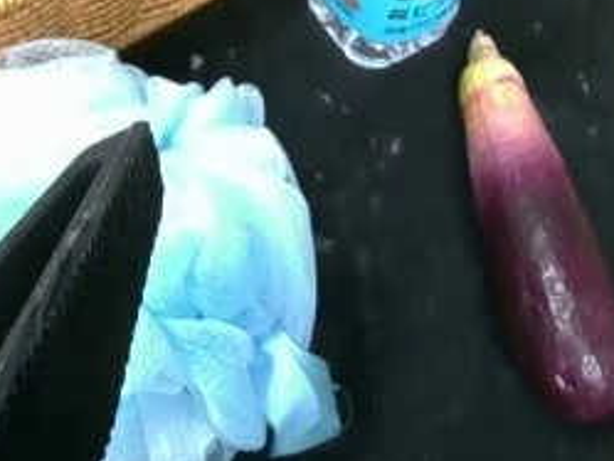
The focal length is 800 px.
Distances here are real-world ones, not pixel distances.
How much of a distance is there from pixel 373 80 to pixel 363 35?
2.2 cm

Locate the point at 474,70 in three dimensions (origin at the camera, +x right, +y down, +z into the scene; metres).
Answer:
(0.072, -0.069, 0.332)

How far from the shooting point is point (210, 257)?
20.7 centimetres

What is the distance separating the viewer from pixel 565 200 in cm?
29.6

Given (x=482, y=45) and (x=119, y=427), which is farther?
(x=482, y=45)

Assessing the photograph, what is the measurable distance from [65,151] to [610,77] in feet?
0.865

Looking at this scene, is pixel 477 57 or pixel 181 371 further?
pixel 477 57

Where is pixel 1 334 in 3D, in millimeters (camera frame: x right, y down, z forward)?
(-34, 12, 96)

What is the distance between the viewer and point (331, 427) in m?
0.257

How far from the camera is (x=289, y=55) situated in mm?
344

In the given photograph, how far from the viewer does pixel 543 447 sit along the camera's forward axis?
0.965 feet

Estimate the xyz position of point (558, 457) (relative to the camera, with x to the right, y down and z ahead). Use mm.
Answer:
(93, 83, 293)

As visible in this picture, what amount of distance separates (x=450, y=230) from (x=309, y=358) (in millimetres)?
110

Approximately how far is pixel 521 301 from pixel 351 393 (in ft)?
0.231

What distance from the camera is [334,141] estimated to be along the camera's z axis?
33.2 centimetres

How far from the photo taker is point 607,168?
1.120 ft

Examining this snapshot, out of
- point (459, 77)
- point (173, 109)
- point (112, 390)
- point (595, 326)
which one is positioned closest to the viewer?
point (112, 390)

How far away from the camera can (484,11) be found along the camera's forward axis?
0.365m

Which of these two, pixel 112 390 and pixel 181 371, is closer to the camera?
pixel 112 390

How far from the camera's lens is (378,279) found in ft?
1.023

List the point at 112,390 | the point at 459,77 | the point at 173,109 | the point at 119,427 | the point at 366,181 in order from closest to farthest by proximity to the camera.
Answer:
the point at 112,390 → the point at 119,427 → the point at 173,109 → the point at 366,181 → the point at 459,77

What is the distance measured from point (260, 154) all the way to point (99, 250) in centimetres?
12.8

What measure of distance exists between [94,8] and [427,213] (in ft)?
0.498
